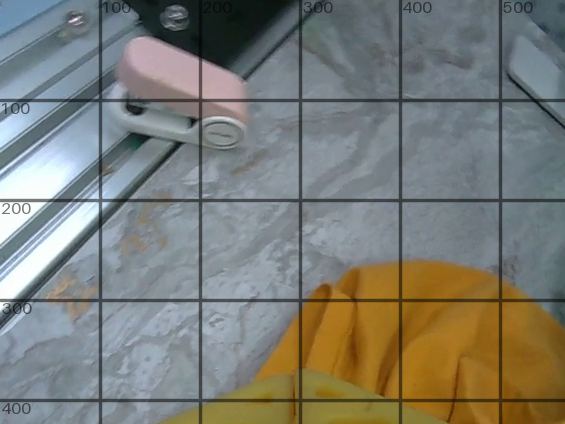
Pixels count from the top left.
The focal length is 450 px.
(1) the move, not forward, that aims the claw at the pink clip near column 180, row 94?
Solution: left 4.9 cm / up 4.1 cm
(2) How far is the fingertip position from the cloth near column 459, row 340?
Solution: 16.4 cm
